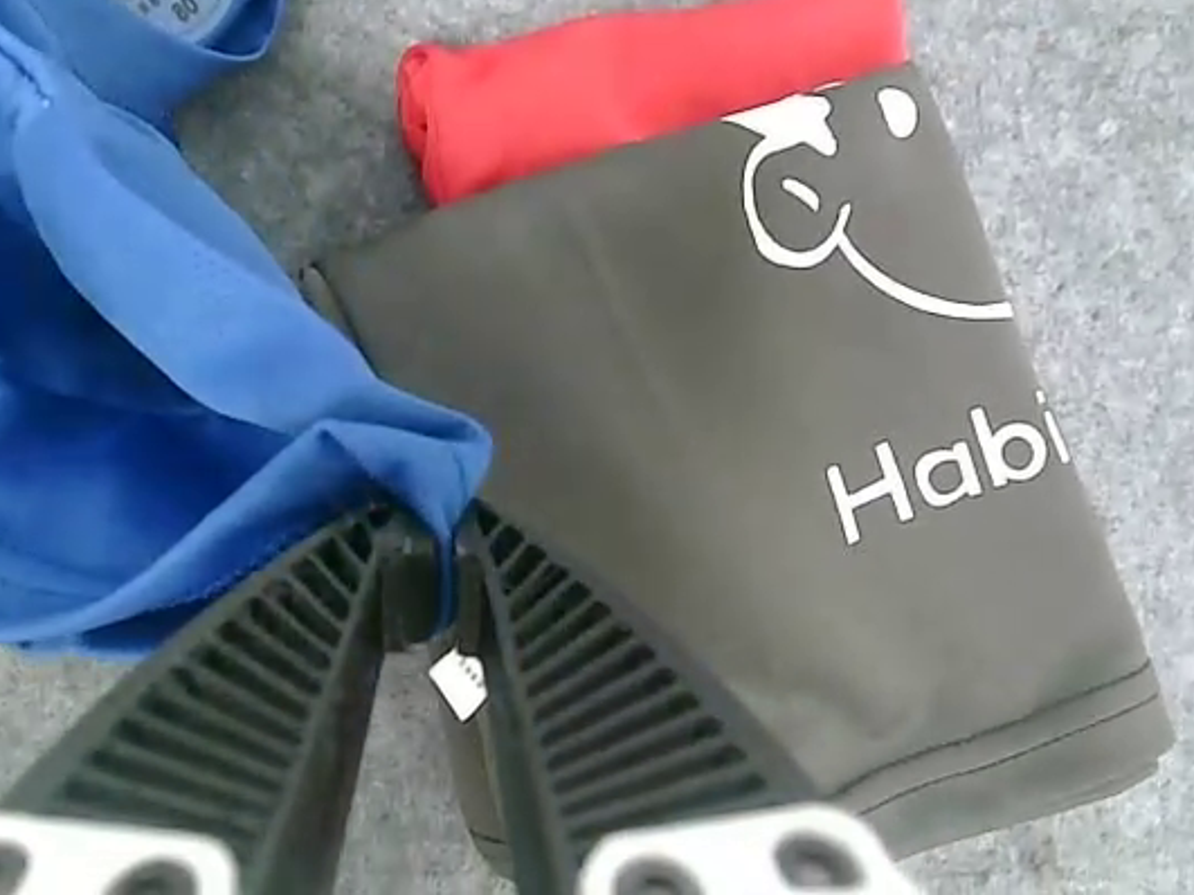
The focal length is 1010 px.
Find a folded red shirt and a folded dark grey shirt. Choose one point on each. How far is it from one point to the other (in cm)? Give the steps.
Folded red shirt: pixel (648, 77), depth ≈ 25.8 cm
Folded dark grey shirt: pixel (740, 491), depth ≈ 21.5 cm
Gap across the image ≈ 10.1 cm
Depth gap = 25.8 - 21.5 = 4.3 cm
Distance = sqrt(gap across the image^2 + depth gap^2) = sqrt(10.1^2 + 4.3^2) = 11.0 cm
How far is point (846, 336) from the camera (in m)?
0.22
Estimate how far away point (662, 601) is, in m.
0.21
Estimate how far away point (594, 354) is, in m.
0.20
